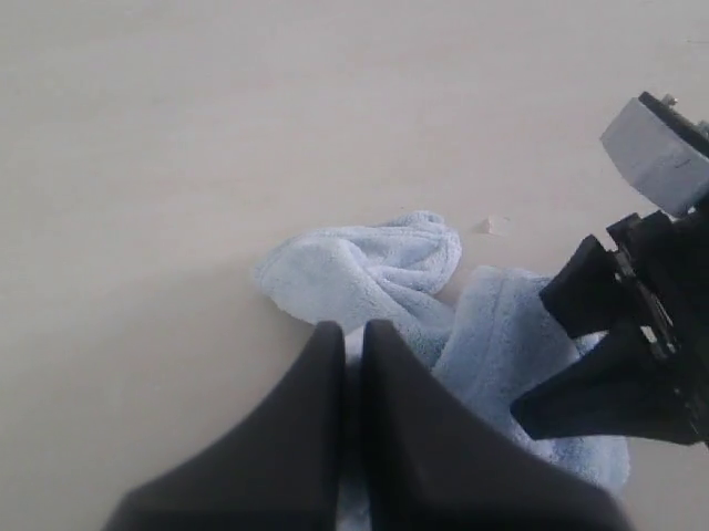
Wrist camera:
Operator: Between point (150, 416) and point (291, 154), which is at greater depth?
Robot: That would be point (291, 154).
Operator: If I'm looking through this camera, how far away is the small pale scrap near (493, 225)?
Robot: Looks like 46 cm.
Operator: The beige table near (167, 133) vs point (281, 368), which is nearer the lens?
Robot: Closer: point (281, 368)
